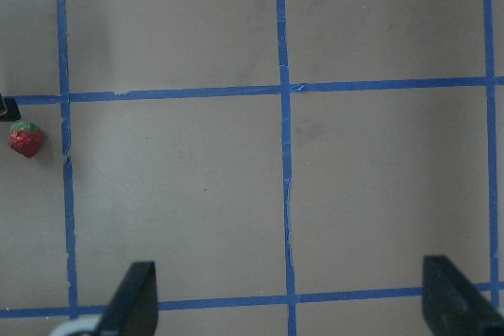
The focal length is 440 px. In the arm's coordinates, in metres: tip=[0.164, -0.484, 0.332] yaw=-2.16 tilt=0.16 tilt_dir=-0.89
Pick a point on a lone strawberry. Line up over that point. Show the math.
Lone strawberry: pixel (26, 139)
Where the gripper would land: (254, 176)
Error right in the picture ≈ -0.236 m
Error up in the picture ≈ 0.048 m
Picture right, in the arm's axes = (cos(yaw), sin(yaw)) = (cos(-2.16), sin(-2.16)) = (-0.556, -0.831)
Picture up, in the arm's axes = (-sin(yaw), cos(yaw)) = (0.831, -0.556)
Move = error right * picture right + error up * picture up = -0.236 * (-0.556, -0.831) + 0.048 * (0.831, -0.556) = (0.171, 0.169) m
New position = tip + move = (0.164, -0.484) + (0.171, 0.169) = (0.335, -0.315) m
Length of the move = sqrt(0.171^2 + 0.169^2) = 0.240 m
Lined up already (within 0.02 m)? 0.240 >= 0.02, so no
